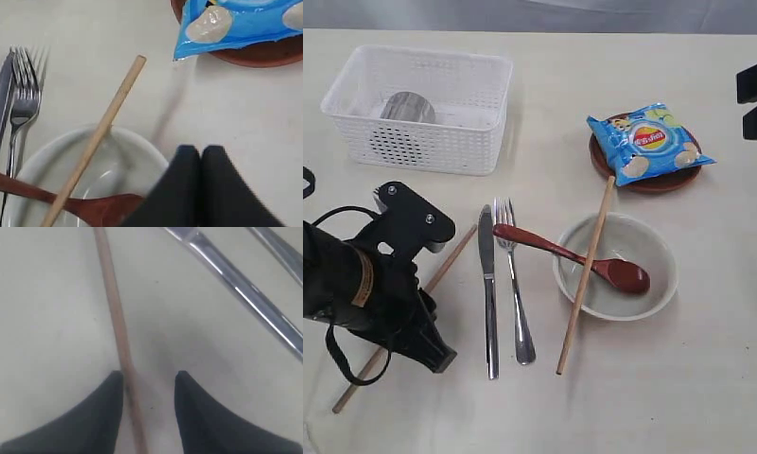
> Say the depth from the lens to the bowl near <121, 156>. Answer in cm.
32.2
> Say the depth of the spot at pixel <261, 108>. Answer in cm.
31.2
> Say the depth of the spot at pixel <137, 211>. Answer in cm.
8.3
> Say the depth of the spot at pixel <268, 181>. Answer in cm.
30.3
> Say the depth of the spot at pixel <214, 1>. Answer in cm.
28.9
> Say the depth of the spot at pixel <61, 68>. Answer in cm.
37.9
